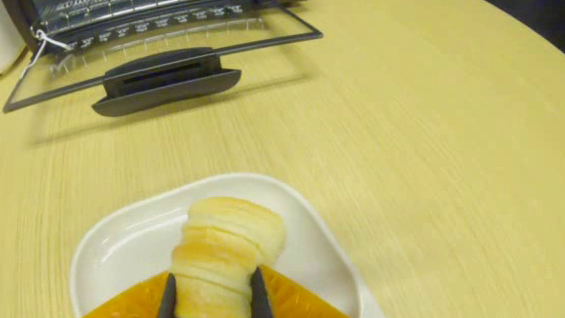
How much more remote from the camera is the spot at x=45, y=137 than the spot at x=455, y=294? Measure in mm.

Around 60 mm.

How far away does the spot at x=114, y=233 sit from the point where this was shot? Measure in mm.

Around 163 mm.

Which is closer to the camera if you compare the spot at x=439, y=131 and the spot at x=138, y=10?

The spot at x=439, y=131.

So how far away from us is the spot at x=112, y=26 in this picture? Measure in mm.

Around 268 mm.

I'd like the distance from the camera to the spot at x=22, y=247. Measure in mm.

Around 146 mm.

